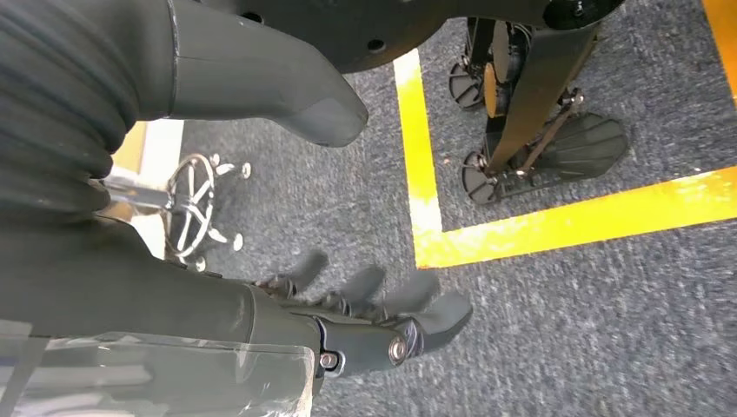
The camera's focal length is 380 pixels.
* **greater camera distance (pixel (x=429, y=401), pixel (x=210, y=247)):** Pixel (x=210, y=247).
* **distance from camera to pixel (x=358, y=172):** 33.5 inches.
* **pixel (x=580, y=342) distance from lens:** 20.7 inches.
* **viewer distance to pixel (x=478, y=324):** 24.6 inches.
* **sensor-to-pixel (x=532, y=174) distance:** 23.5 inches.
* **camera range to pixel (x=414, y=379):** 26.8 inches.
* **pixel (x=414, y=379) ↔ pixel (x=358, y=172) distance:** 17.5 inches.
